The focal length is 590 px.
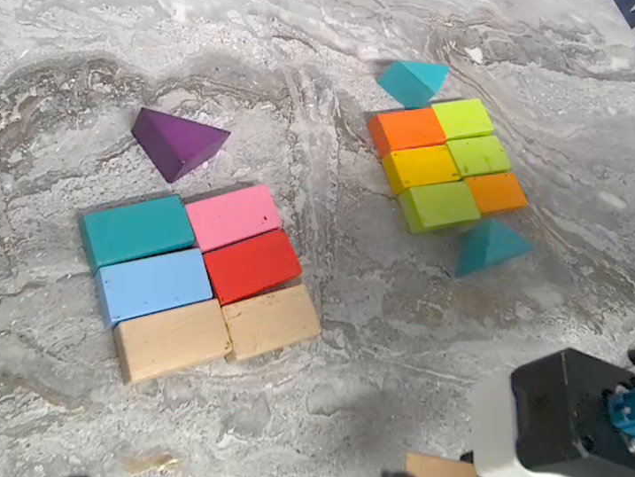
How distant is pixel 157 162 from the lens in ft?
1.19

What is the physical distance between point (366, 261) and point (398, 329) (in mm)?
47

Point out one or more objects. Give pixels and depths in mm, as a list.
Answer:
- purple triangle [181,141]: 363 mm

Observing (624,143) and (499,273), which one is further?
(624,143)

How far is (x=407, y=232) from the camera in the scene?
45.0 cm

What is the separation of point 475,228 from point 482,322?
0.215ft

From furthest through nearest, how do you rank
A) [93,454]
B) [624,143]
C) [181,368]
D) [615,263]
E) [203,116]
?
[624,143] > [615,263] > [203,116] > [181,368] > [93,454]

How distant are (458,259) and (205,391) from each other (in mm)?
221

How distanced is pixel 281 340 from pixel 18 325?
5.68 inches

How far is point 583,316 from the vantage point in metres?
0.51

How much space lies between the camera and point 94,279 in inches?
12.61

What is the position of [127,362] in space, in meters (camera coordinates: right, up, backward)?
(-0.100, -0.059, -0.305)

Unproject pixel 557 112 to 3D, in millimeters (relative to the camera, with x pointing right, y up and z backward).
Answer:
(227, 117, -597)

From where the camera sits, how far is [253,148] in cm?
40.7

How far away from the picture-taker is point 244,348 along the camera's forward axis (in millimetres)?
339

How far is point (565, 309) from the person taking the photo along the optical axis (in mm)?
501

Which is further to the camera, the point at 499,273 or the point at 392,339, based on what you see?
the point at 499,273

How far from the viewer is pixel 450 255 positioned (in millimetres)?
461
